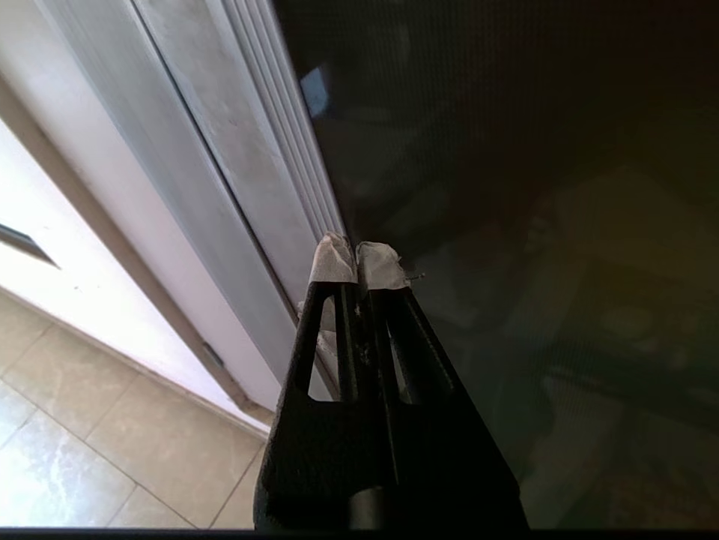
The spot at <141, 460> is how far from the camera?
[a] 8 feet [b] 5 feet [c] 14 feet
[b] 5 feet
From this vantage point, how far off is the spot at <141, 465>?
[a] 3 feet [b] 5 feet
[b] 5 feet
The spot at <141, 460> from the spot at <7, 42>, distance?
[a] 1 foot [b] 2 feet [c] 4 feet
[c] 4 feet
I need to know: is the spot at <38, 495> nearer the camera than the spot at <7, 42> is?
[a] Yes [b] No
[b] No
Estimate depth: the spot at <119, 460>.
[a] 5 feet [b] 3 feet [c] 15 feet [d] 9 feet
[a] 5 feet
